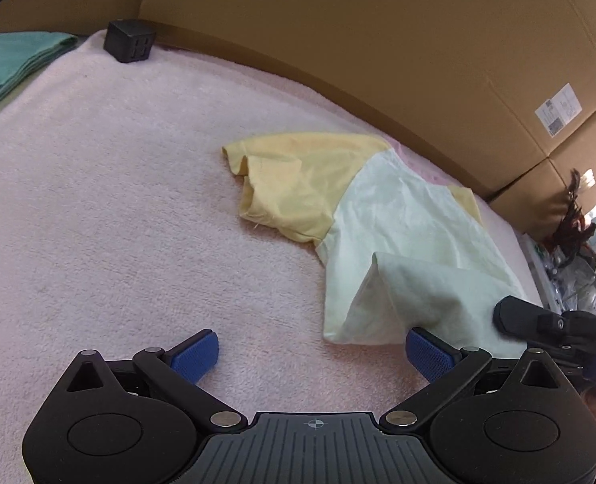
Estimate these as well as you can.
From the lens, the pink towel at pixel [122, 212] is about 16.7 cm away.
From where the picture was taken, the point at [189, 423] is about 5.6 cm away.
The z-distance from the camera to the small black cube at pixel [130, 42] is 23.5 cm.
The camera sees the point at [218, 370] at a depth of 14.3 cm.
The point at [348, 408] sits 16.2 cm from the camera.
